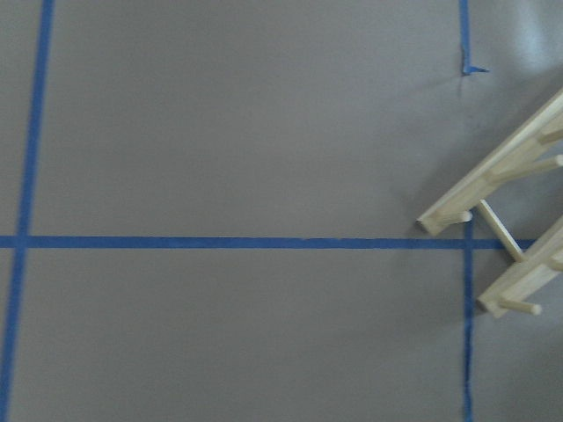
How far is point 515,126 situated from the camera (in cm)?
41.9

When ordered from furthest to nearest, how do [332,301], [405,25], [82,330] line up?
[405,25] > [332,301] > [82,330]

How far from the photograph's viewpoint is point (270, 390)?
0.358 meters

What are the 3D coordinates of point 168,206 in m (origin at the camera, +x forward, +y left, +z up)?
(0.356, 0.099, 0.006)

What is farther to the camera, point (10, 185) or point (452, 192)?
point (452, 192)

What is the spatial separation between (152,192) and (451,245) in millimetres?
284

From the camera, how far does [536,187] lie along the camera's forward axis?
1.359 feet

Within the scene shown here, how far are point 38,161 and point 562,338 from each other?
520 millimetres

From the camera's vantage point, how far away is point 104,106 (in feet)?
1.163

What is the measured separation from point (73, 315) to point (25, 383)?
0.063 metres

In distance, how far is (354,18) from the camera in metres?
0.400

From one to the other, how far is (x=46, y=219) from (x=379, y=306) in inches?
11.81

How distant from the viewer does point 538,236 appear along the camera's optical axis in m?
0.408

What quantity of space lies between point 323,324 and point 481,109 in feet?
0.882

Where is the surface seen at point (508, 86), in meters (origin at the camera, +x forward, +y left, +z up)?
(0.423, -0.234, 0.132)

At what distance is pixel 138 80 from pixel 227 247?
6.59 inches

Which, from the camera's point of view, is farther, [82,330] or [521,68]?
[521,68]

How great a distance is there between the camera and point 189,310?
1.154ft

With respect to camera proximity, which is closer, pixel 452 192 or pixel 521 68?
pixel 452 192

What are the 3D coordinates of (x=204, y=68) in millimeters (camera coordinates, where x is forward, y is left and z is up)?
(373, 71, 132)

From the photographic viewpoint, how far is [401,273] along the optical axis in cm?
38.7

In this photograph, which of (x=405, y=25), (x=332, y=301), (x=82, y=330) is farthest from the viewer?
(x=405, y=25)

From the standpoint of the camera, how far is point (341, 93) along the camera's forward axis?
0.393 metres
